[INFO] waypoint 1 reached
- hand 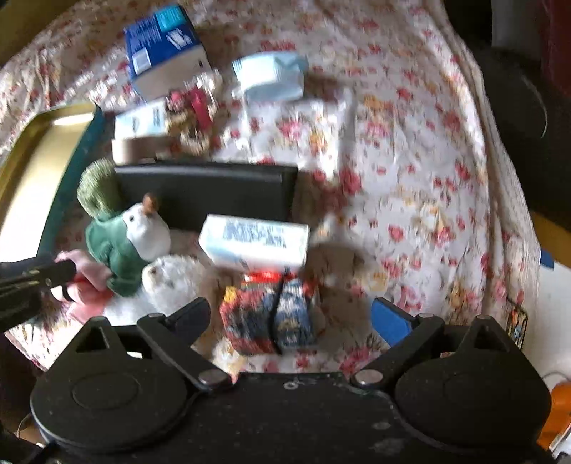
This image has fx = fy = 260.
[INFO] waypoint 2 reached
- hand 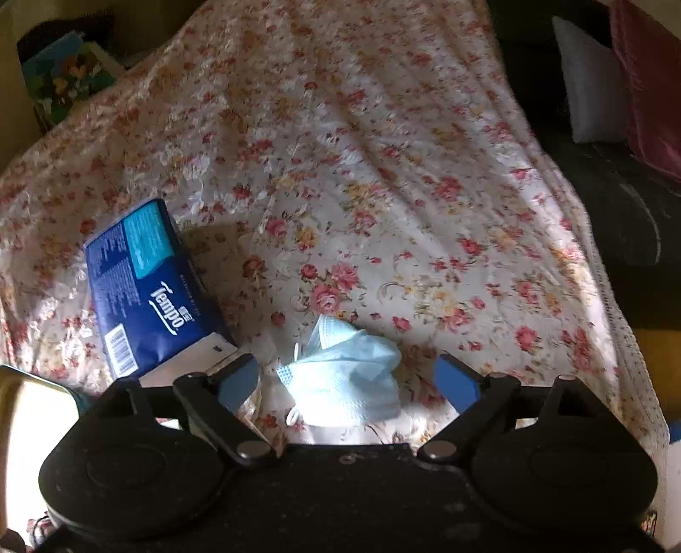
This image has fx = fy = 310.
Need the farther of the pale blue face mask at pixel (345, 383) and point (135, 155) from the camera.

point (135, 155)

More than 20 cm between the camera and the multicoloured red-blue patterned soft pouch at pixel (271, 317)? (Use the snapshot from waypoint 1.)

no

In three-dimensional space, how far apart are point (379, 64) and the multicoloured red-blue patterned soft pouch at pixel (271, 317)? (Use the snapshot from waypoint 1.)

about 35.5 cm

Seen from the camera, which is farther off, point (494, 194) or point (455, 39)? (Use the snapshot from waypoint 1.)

point (455, 39)

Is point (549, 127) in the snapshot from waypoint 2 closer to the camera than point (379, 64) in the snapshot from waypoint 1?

no

